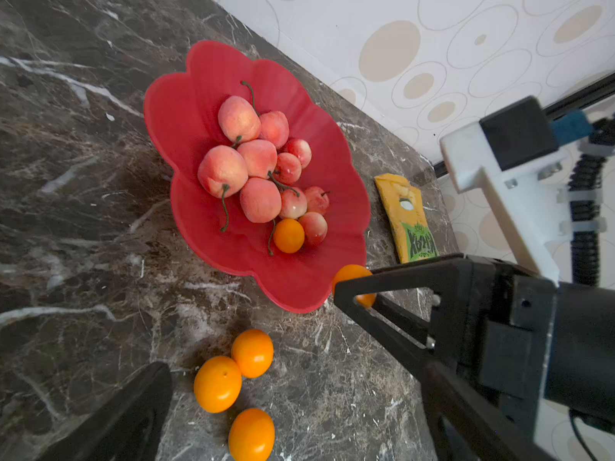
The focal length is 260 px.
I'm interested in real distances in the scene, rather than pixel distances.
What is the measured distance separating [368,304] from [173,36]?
1.049 ft

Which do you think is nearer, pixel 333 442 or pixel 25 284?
pixel 25 284

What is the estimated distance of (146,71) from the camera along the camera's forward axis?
0.236 m

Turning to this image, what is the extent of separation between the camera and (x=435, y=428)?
0.296 feet

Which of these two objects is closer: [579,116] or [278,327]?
[579,116]

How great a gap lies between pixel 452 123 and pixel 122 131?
0.694 m

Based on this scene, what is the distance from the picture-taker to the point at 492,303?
124 millimetres

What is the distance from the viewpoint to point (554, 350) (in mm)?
121

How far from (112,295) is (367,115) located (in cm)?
54.0

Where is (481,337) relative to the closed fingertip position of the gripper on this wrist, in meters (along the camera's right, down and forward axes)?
(0.082, -0.005, 0.024)

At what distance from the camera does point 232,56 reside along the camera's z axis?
25.0 centimetres

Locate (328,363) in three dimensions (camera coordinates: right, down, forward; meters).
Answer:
(0.022, 0.134, 0.279)

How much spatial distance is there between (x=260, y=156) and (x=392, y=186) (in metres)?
0.317

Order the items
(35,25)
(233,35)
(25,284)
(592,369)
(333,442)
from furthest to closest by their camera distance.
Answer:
(233,35) → (333,442) → (35,25) → (25,284) → (592,369)

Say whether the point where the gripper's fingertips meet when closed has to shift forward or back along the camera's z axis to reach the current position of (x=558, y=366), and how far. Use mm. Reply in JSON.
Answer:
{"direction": "forward", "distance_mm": 25}

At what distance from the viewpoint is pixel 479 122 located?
0.147 metres

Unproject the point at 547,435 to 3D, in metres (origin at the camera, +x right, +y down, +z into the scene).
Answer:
(0.515, 0.413, 0.582)

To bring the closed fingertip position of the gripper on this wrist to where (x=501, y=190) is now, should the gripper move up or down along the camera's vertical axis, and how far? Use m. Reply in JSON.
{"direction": "up", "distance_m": 0.070}

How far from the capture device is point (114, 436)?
0.065 meters

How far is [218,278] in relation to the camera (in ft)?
0.730

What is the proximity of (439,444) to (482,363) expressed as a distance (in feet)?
0.143

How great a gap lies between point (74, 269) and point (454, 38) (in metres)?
0.603

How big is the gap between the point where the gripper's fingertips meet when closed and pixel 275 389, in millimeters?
159

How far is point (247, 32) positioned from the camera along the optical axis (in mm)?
361

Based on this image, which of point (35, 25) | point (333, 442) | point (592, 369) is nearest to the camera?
point (592, 369)

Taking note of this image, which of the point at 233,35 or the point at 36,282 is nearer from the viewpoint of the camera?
the point at 36,282

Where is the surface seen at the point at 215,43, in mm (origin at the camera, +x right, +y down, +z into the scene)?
(-85, -162, 234)
